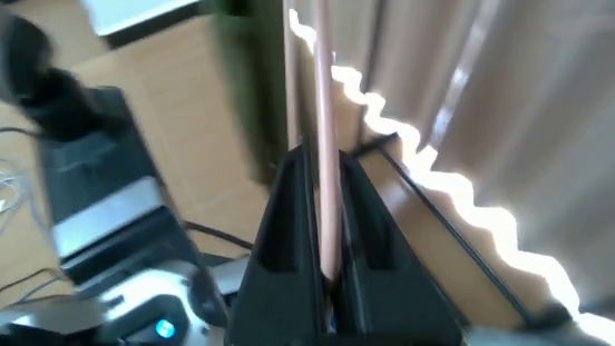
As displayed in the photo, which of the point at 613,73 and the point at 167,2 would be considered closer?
the point at 613,73

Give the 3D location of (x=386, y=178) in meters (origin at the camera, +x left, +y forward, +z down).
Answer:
(-0.270, 1.270, 0.020)

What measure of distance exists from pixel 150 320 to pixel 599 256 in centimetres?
110.4

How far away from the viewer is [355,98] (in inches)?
57.20

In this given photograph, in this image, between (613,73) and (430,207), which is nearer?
(613,73)

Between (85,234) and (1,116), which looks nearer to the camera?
(85,234)

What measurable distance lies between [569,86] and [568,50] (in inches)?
3.04

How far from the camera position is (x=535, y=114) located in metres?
0.881

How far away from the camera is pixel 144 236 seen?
441mm

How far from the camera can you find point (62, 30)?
6.460 ft

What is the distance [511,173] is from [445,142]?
0.226m

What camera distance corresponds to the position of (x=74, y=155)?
0.493 m

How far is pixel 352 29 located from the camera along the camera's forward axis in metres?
1.266

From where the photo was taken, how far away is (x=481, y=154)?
110.9 cm

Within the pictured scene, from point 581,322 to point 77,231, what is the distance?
47.30 inches

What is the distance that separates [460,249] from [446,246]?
42 mm

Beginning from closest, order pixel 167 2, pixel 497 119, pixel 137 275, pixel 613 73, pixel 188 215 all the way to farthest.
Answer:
pixel 137 275
pixel 613 73
pixel 497 119
pixel 188 215
pixel 167 2

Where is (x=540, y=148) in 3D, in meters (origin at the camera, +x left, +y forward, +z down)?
(-0.576, 0.918, -0.060)

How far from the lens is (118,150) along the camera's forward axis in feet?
1.612

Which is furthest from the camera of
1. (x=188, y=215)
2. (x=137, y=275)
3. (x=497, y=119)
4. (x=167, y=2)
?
(x=167, y=2)

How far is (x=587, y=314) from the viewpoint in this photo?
97.7 centimetres

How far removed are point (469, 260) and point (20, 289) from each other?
56.32 inches

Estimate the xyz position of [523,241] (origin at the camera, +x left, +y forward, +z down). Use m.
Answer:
(-0.647, 1.113, 0.208)
